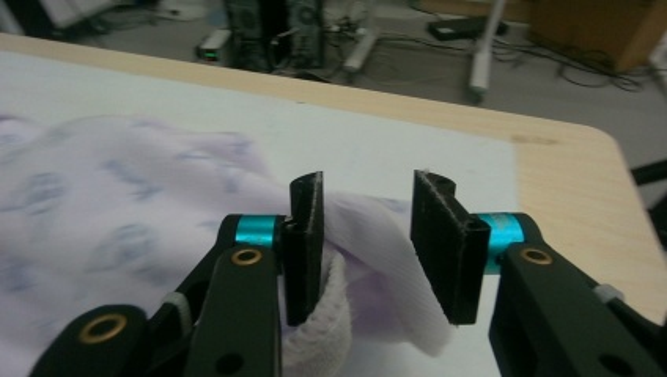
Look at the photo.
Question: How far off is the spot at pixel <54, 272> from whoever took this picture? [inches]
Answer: 6.3

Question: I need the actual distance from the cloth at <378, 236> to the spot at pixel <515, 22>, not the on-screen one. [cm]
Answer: 244.5

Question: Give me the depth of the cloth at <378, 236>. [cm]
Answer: 11.3

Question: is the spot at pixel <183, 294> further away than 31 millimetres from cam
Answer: Yes

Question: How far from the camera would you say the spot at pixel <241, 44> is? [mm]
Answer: 1534

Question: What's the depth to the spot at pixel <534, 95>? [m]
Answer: 1.523

